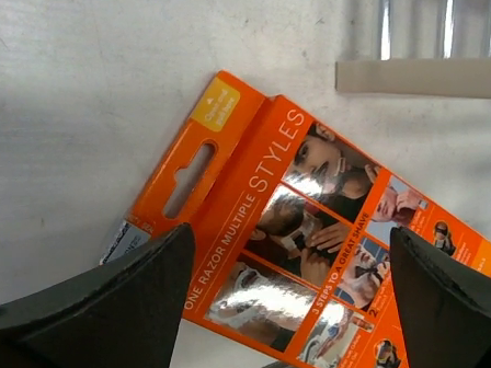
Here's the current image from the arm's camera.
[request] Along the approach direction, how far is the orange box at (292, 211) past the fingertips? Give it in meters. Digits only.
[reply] 0.02
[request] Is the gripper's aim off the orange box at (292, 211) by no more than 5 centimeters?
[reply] yes
